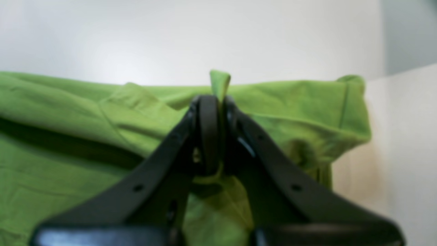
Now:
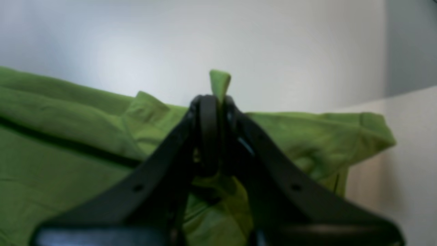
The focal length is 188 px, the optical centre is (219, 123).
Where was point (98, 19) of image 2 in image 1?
[91, 11]
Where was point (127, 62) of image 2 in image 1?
[121, 50]
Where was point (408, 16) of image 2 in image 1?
out of view
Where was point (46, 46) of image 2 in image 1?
[40, 39]
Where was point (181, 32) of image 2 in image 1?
[174, 19]
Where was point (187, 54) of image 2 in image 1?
[181, 39]
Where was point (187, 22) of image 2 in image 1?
[179, 9]
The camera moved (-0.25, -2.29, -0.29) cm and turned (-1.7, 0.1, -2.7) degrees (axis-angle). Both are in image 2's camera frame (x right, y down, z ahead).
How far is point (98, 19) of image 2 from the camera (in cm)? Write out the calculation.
Match in image 1: (91, 11)
Lens distortion: small
Without the rotation = (91, 11) rotated by (1.7, -0.1, 2.7) degrees = (94, -3)
Disparity in y = -3 - 19 = -22 px
Pixels from centre = -3 - 123 = -126 px
Depth = (focal length * move down - pixels from centre * move ahead) / disparity = (188 * (-2.29) - (-126) * (-0.29)) / (-22) = (-430.52 - 36.54) / (-22) = -467.06 / (-22) = 21.2 cm
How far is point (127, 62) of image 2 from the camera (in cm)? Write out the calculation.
Match in image 1: (121, 50)
Lens distortion: small
Without the rotation = (121, 50) rotated by (1.7, -0.1, 2.7) degrees = (123, 39)
Disparity in y = 39 - 62 = -23 px
Pixels from centre = 39 - 123 = -84 px
Depth = (focal length * move down - pixels from centre * move ahead) / disparity = (188 * (-2.29) - (-84) * (-0.29)) / (-23) = (-430.52 - 24.36) / (-23) = -454.88 / (-23) = 19.8 cm
